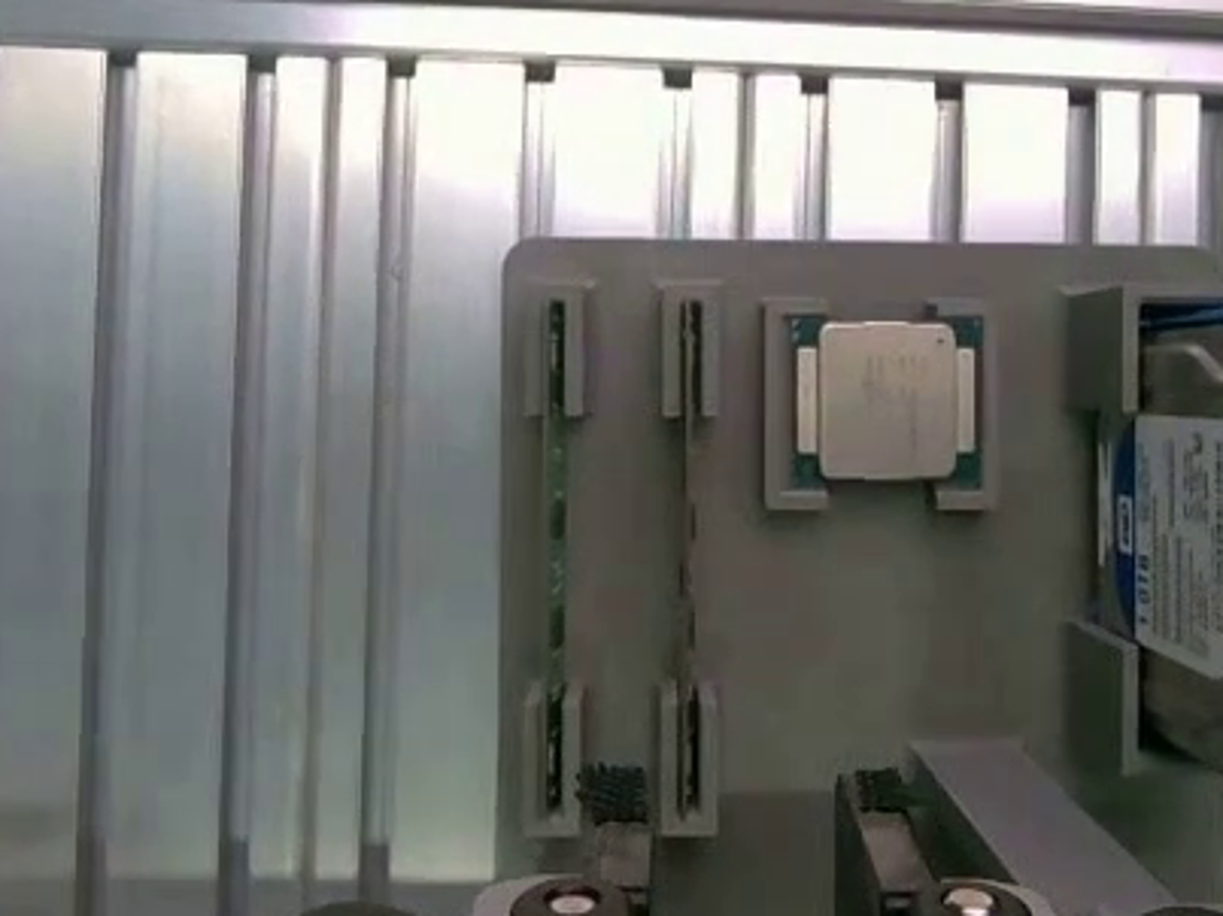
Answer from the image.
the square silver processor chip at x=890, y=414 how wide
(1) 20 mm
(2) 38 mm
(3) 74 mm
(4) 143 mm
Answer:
2
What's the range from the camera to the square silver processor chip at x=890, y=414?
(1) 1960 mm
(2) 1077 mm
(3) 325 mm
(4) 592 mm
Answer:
3
